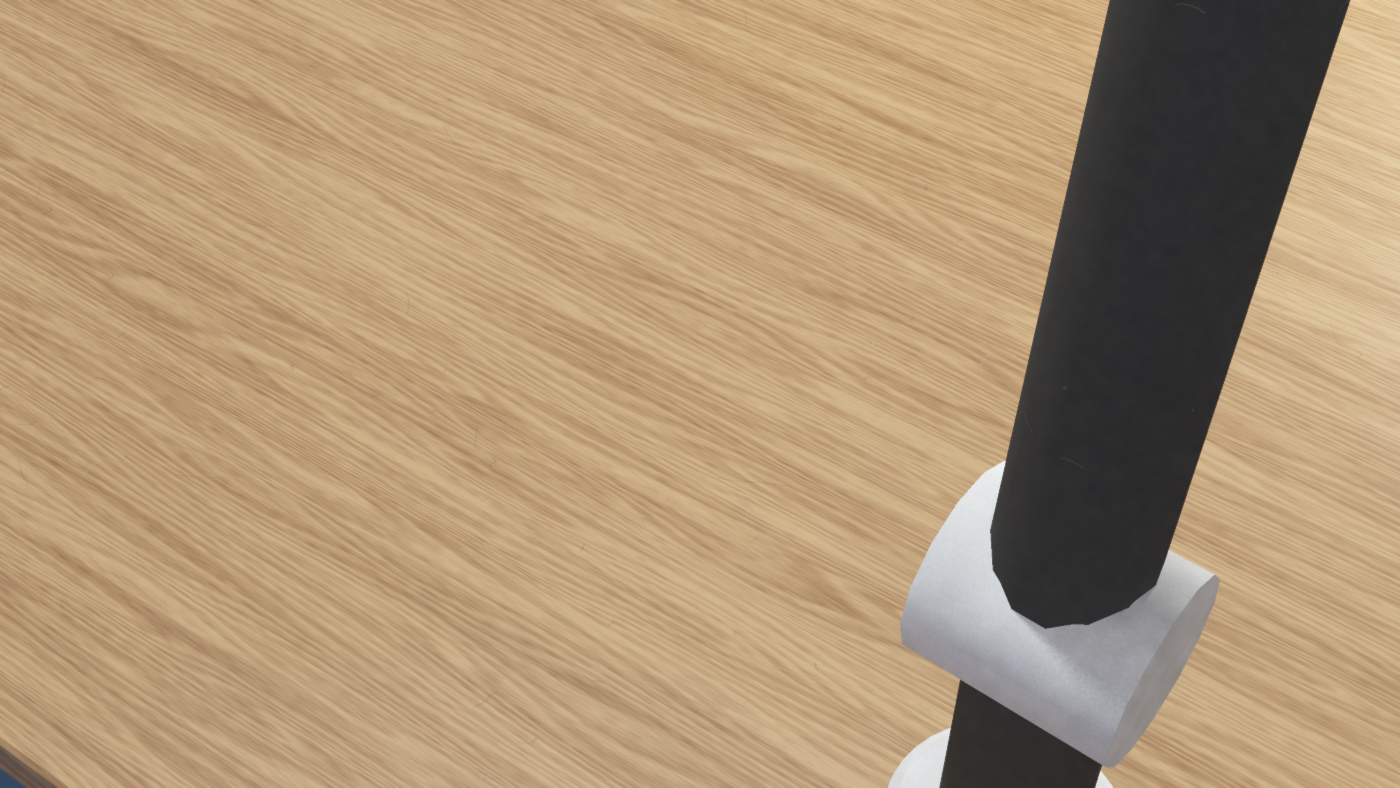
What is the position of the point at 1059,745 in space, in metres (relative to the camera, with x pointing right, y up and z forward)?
(0.110, -0.107, 0.570)

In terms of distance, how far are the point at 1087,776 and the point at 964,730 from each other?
0.041m

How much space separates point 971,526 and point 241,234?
19.03 inches

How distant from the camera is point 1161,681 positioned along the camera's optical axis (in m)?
0.551

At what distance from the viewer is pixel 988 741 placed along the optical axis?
0.581 m

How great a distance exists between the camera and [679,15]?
103.1 centimetres

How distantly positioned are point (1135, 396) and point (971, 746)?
0.561ft

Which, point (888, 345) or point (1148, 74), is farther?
point (888, 345)

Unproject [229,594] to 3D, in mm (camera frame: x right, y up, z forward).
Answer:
(-191, -81, 756)

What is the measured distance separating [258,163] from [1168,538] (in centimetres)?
57.5

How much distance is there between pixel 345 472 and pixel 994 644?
1.167ft

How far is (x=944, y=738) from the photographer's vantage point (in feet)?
2.203

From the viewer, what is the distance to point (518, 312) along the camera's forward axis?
0.869 m

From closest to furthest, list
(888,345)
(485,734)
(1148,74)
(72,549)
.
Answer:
(1148,74) < (485,734) < (72,549) < (888,345)

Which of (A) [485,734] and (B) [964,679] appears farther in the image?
(A) [485,734]

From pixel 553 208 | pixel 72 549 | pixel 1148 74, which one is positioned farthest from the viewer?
pixel 553 208

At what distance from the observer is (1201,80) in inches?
15.70

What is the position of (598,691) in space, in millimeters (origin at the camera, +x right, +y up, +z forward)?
(-39, -116, 726)

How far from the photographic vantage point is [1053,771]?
581 millimetres

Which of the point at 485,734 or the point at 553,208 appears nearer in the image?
the point at 485,734

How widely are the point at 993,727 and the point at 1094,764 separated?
40mm

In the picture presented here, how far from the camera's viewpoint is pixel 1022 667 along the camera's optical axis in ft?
1.758

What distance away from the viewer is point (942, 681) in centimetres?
73.0
